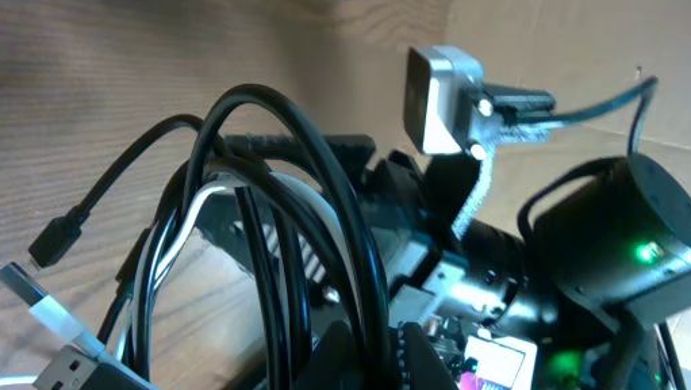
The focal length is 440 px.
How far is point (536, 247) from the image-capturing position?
8.44 inches

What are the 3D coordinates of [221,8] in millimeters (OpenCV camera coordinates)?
(-87, -131, 314)

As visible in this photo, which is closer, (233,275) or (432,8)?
(233,275)

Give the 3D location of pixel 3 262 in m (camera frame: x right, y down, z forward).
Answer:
(-0.171, 0.034, 0.232)

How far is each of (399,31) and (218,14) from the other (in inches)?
15.60

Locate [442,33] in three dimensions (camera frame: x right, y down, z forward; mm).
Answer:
(199, -329, 879)

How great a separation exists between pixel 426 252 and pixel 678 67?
82.8cm

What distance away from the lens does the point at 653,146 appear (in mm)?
775

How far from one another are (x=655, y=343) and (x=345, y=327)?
0.22 meters

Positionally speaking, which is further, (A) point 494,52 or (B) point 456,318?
(A) point 494,52

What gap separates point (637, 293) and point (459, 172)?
101mm

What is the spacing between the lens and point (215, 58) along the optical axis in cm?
32.5

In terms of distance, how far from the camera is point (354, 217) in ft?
0.28

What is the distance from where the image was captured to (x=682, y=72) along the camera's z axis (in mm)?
730

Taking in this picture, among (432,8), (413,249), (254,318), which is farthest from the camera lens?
(432,8)

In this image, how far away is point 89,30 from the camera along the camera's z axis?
236 millimetres

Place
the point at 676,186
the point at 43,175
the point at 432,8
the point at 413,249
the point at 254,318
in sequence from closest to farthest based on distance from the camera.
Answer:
the point at 413,249 < the point at 676,186 < the point at 43,175 < the point at 254,318 < the point at 432,8

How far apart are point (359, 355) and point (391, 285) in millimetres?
95

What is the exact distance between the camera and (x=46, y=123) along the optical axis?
23.1cm

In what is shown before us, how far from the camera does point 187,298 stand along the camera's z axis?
37.7cm

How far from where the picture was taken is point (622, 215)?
0.18 metres

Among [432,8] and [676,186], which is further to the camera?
[432,8]

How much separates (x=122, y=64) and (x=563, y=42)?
31.38 inches
